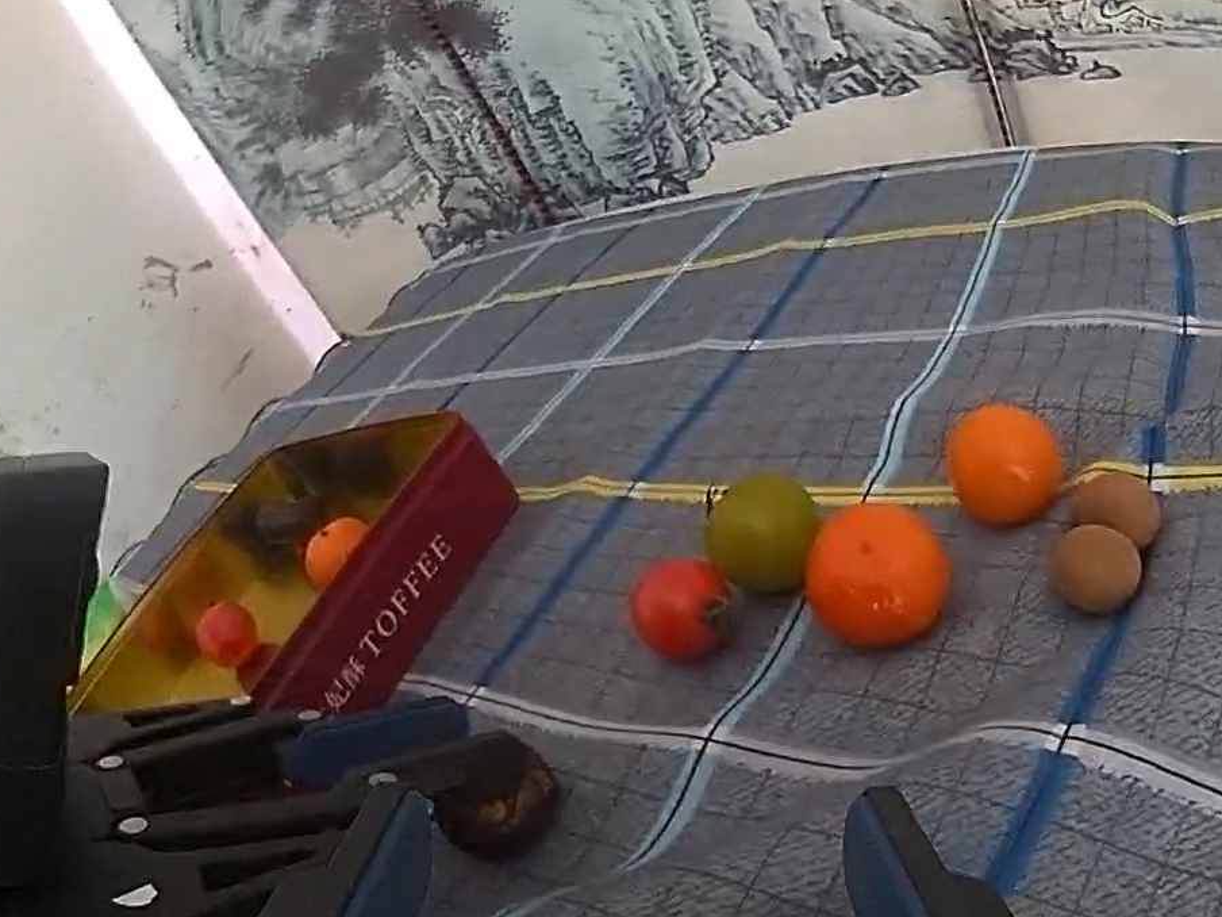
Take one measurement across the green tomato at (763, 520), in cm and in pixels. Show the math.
Actual size ≈ 3.8 cm
Edge pixels: (742, 588), (778, 474)
Size in the image = √((778 − 742)² + (588 − 474)²) = 120 px
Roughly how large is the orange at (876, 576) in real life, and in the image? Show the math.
Actual size ≈ 4.0 cm
Edge pixels: (865, 647), (889, 504)
Size in the image = √((889 − 865)² + (647 − 504)²) = 145 px
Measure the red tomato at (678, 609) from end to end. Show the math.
Actual size ≈ 3.2 cm
Edge pixels: (630, 609), (734, 609)
Size in the image = 734 − 630 = 104 px
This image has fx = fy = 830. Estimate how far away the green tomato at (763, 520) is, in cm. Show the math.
Depth = focal length × actual size ÷ size in the image = 830 × 3.8 ÷ 120 = 26.3 cm
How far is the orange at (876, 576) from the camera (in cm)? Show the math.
Depth = focal length × actual size ÷ size in the image = 830 × 4.0 ÷ 145 = 22.9 cm
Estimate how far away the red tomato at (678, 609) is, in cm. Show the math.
Depth = focal length × actual size ÷ size in the image = 830 × 3.2 ÷ 104 = 25.5 cm
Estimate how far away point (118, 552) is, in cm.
104.5
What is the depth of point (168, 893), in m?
0.13
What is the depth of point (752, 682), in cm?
24.3
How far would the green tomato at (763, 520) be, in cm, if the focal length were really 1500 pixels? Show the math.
Depth = focal length × actual size ÷ size in the image = 1500 × 3.8 ÷ 120 = 47.5 cm
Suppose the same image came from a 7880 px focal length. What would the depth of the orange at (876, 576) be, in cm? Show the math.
Depth = focal length × actual size ÷ size in the image = 7880 × 4.0 ÷ 145 = 217.4 cm
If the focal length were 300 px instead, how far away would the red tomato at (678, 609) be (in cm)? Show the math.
Depth = focal length × actual size ÷ size in the image = 300 × 3.2 ÷ 104 = 9.2 cm
